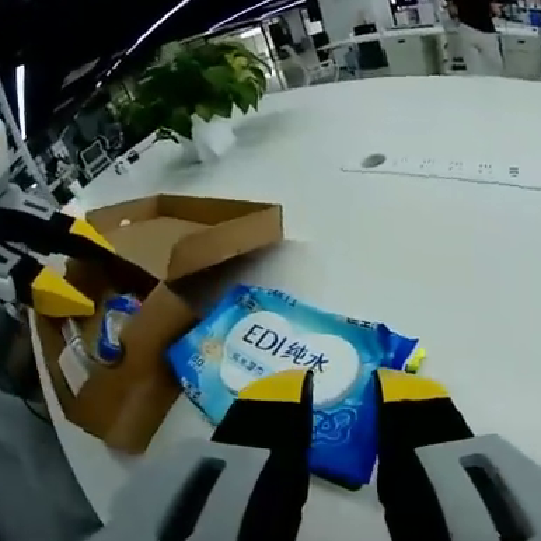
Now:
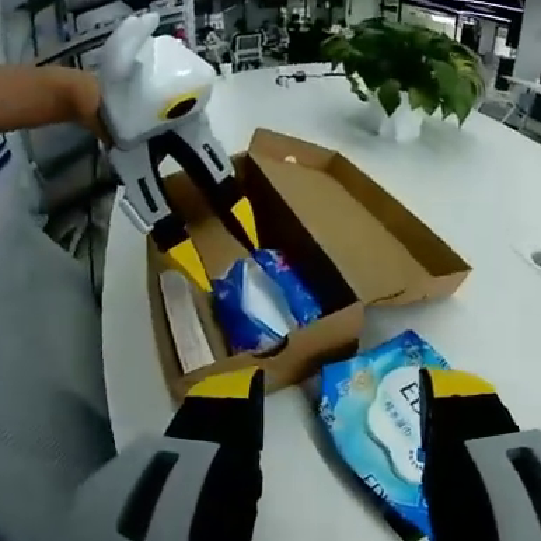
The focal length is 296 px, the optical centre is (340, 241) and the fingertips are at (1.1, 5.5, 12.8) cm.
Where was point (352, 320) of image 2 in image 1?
[168, 301]
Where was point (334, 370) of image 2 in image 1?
[177, 352]
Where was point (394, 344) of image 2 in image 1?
[226, 303]
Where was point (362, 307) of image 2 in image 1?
[166, 287]
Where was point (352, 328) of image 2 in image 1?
[176, 309]
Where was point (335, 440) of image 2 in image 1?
[206, 412]
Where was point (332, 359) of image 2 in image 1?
[170, 343]
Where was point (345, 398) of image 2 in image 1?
[203, 372]
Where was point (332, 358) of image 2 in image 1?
[170, 342]
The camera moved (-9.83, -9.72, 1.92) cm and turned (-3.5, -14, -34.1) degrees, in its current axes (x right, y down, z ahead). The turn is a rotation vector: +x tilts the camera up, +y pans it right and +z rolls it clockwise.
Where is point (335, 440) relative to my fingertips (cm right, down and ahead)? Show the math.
In image 1: (206, 412)
Lens distortion: too large to triangulate
Depth ≈ 18.2 cm
Right of the camera ≈ -0.4 cm
Down from the camera ≈ 14.7 cm
From the fingertips = (right, down, depth) − fingertips = (-0.4, 14.7, 18.2) − (1.1, 5.5, 12.8) = (-1.5, 9.2, 5.4) cm
Between the fingers? no
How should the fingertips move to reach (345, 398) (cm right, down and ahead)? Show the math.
In image 1: (203, 372)
Lens distortion: too large to triangulate
Depth ≈ 20.8 cm
Right of the camera ≈ 0.4 cm
Down from the camera ≈ 12.3 cm
From the fingertips = (right, down, depth) − fingertips = (0.4, 12.3, 20.8) − (1.1, 5.5, 12.8) = (-0.7, 6.8, 8.0) cm
Between the fingers? no
